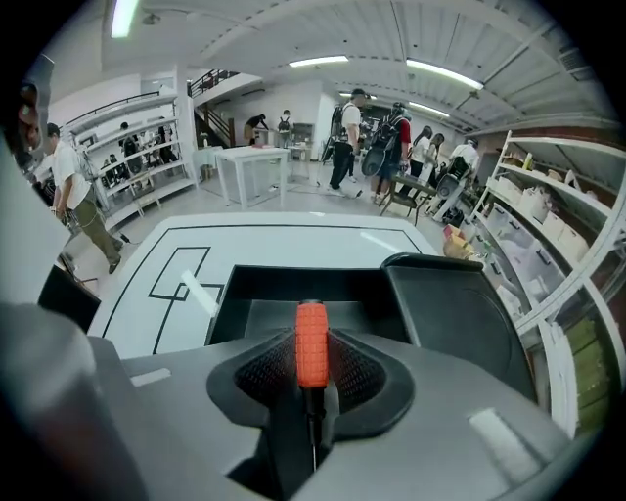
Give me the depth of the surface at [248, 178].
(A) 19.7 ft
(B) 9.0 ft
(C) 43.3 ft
B
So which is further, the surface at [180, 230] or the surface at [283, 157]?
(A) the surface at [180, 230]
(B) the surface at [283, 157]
B
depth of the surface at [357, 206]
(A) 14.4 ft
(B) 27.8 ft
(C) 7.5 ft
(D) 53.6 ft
C
